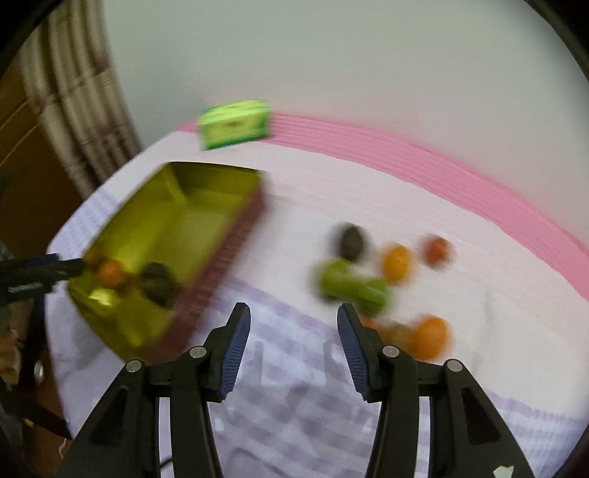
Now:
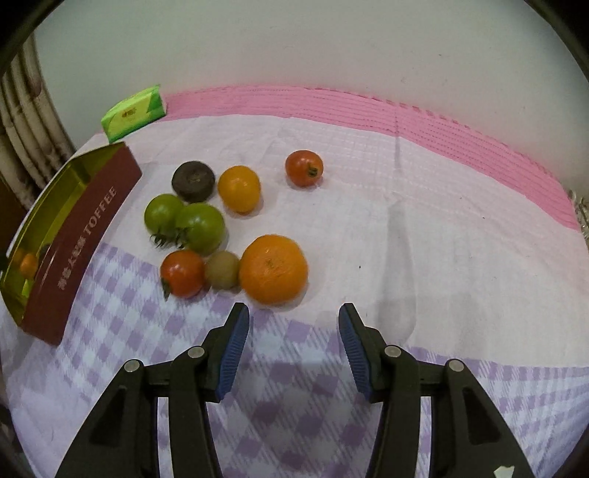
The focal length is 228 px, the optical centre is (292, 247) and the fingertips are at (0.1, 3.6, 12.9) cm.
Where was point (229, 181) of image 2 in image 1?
[396, 259]
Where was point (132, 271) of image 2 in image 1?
[291, 322]
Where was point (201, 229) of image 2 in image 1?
[379, 301]
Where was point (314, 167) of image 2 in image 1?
[448, 253]
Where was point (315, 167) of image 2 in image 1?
[449, 253]
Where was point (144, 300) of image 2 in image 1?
[308, 352]
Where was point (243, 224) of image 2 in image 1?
[398, 294]
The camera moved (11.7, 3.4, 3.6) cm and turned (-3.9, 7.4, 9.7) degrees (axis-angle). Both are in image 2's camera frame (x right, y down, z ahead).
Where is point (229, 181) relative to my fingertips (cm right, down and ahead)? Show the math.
In image 1: (396, 259)
Lens distortion: too large to triangulate
Estimated depth ≈ 16.2 cm
Right of the camera ≈ -4.8 cm
Down from the camera ≈ -5.0 cm
Offset = (right, down, depth) - fingertips = (-4.8, -5.0, 16.2) - (0.1, 3.6, 12.9) = (-4.9, -8.6, 3.3) cm
Would the fingertips close on that exact spot? no
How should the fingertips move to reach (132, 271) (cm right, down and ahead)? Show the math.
In image 1: (291, 322)
Lens distortion: too large to triangulate
Estimated depth ≈ 15.2 cm
Right of the camera ≈ -13.1 cm
Down from the camera ≈ 2.0 cm
Offset = (right, down, depth) - fingertips = (-13.1, 2.0, 15.2) - (0.1, 3.6, 12.9) = (-13.2, -1.6, 2.3) cm
Would the fingertips close on that exact spot? no
